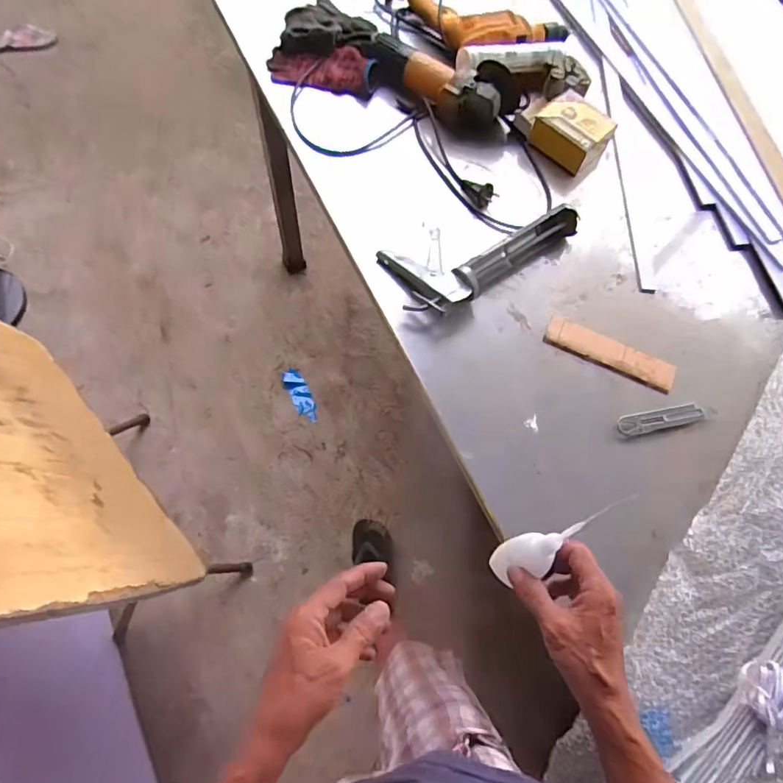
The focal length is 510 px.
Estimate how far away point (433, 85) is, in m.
0.840
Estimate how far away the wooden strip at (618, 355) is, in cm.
74.7
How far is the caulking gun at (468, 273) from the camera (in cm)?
77.4
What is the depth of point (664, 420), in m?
0.706
